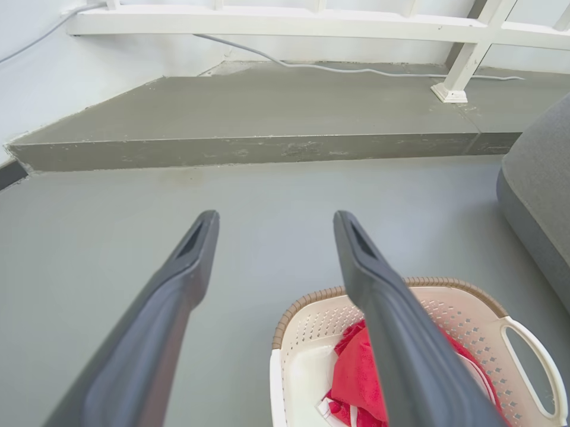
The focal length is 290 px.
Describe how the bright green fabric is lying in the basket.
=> The fabric in the basket is actually red, not green, and it lies in a crumpled heap.
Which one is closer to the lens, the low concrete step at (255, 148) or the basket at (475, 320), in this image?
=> the basket
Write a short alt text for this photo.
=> A gripper's two grey fingers reach over a grey floor toward a pale basket holding red fabric, with a low step and white railing behind.
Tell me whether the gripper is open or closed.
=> The gripper is open, with a clear gap between its two fingers.
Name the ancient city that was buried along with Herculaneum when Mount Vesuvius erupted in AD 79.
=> Pompeii was buried along with Herculaneum in that eruption.
